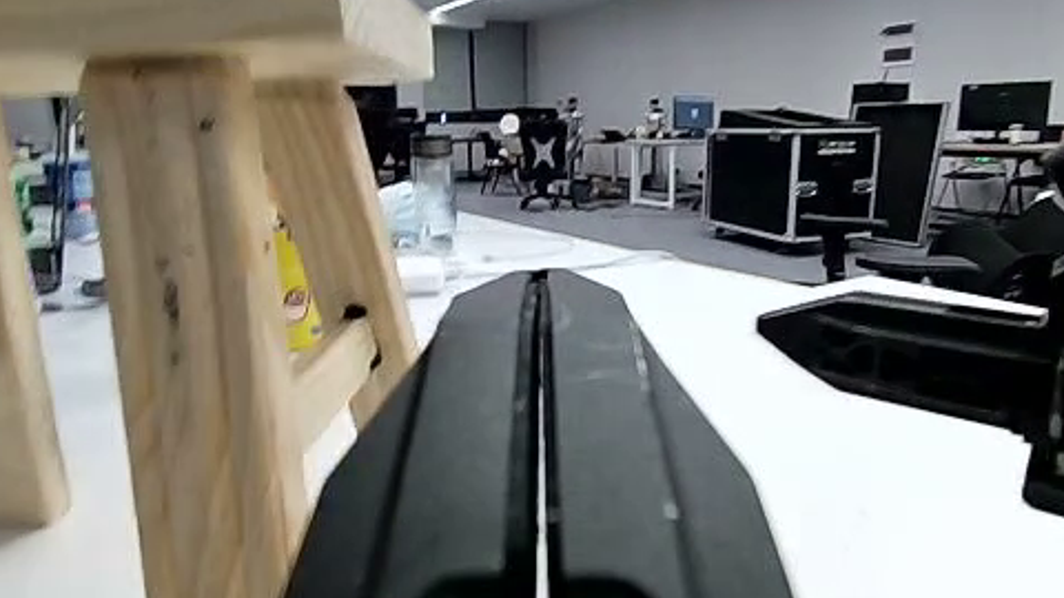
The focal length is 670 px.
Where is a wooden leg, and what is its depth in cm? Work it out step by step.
Pixel: (193, 280)
Edge pixels: (124, 399), (291, 378)
Apparent size = √((291 - 124)² + (399 - 378)²) = 168 px
Physical size ≈ 3.8 cm
Depth = focal length × physical size / apparent size = 670 × 3.8 / 168 = 15.2 cm
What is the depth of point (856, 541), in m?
0.31
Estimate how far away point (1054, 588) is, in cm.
27.4
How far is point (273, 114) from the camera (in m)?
0.23
